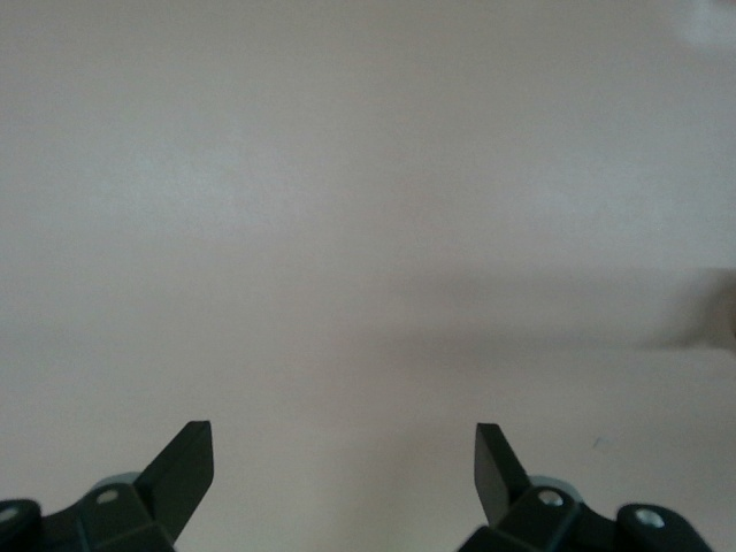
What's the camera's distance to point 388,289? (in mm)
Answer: About 623 millimetres.
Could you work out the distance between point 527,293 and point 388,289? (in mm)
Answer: About 199 millimetres.
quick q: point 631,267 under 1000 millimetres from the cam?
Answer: Yes.
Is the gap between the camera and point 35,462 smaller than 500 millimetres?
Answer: No.
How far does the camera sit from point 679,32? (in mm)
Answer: About 598 millimetres.
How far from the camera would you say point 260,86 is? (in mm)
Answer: About 580 millimetres.
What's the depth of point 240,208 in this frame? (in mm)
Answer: About 599 millimetres.
